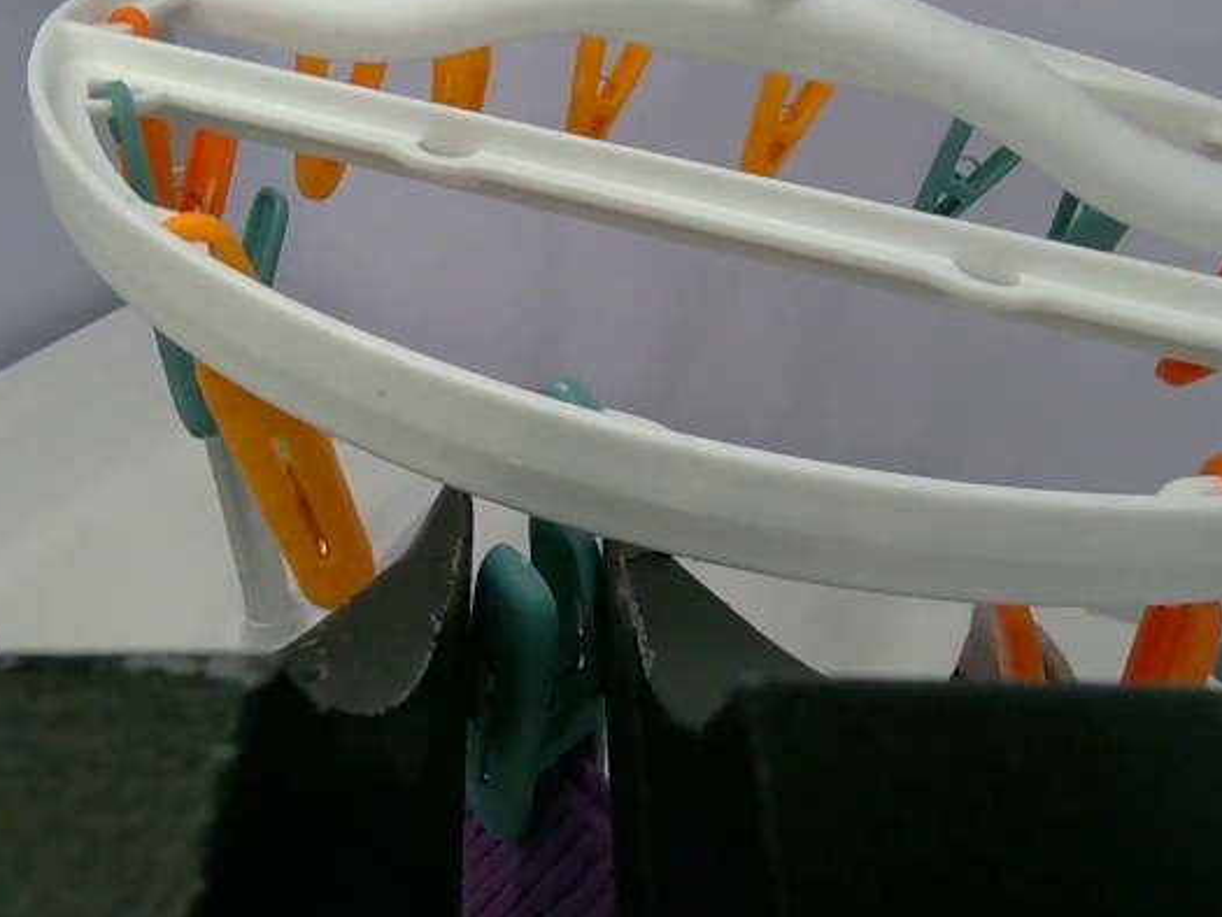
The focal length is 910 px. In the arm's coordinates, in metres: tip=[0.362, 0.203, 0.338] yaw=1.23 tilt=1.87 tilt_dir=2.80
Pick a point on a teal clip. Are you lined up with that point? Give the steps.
Teal clip: at (524, 657)
Going straight down, the gripper lands: below the image
Offset right in the image ~ -0.001 m
Offset up in the image ~ -0.041 m, after correcting for the viewing angle (in raw pixels, the point is above the landing spot)
Image right, in the arm's axes = (cos(yaw), sin(yaw)) = (cos(1.23), sin(1.23)) = (0.334, 0.942)
Image up, in the arm's axes = (-sin(yaw), cos(yaw)) = (-0.942, 0.334)
Move = offset right * image right + offset up * image up = -0.001 * (0.334, 0.942) + (-0.041) * (-0.942, 0.334) = (0.038, -0.015) m
Goal = tip + move = (0.362, 0.203) + (0.038, -0.015) = (0.400, 0.188) m
Distance to move = sqrt(0.038**2 + (-0.015)**2) = 0.041 m
Lined up (within 0.02 m)? 0.041 >= 0.02, so no
